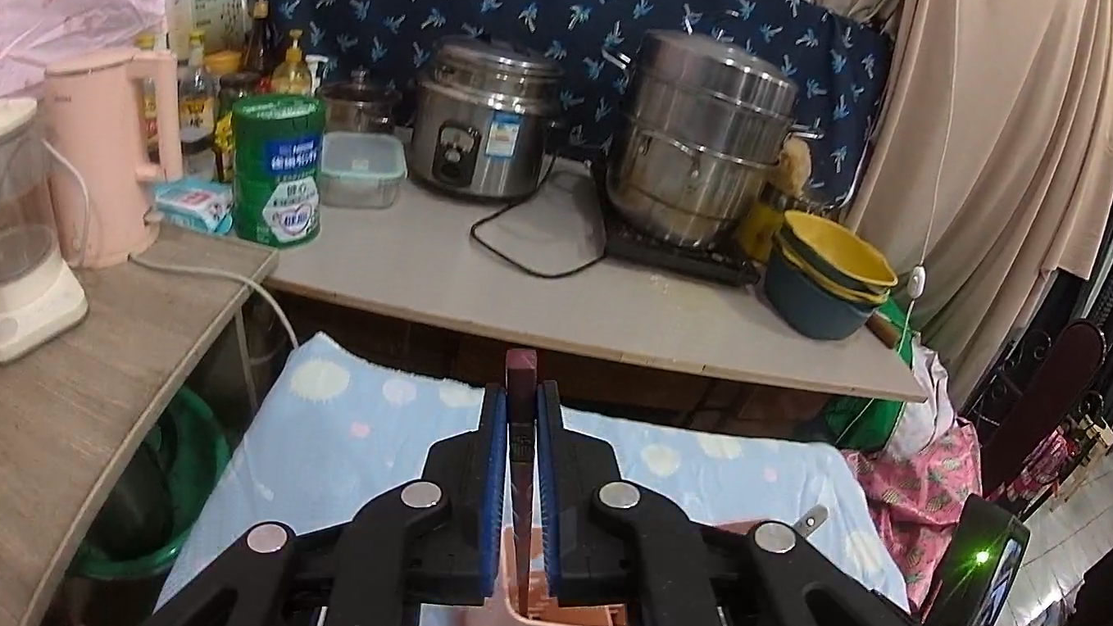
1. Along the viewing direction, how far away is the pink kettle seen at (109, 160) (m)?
0.410 m
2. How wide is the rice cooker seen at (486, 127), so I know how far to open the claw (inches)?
9.0 in
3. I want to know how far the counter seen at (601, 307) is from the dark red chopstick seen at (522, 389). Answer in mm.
569 mm
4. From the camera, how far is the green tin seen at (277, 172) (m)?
0.561 m
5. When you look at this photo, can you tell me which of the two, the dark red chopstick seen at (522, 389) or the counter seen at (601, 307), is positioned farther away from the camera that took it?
the counter
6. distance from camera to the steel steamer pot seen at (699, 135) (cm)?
68.9 cm
